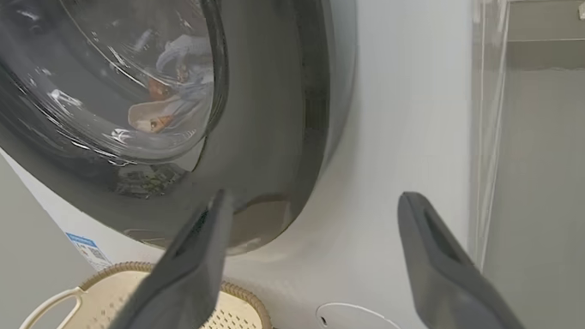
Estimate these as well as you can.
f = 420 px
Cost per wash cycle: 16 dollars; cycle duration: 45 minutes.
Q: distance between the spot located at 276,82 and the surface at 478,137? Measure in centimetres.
About 12.8 centimetres.
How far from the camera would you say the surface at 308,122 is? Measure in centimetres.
About 22.2 centimetres.
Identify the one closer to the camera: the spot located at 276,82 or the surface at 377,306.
The spot located at 276,82.
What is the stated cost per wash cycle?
The stated cost per wash cycle is 16 dollars.
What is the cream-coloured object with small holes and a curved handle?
It is a basket.
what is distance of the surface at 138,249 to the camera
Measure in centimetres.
About 52.7 centimetres.
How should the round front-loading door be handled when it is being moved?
It should be held by its outer rim and swung gently on its hinge, without forcing it.
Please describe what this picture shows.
The picture shows a close, tilted view of a white front-loading washing machine with a round dark-rimmed door, a perforated cream basket below it, and two grey gripper fingers in the foreground.
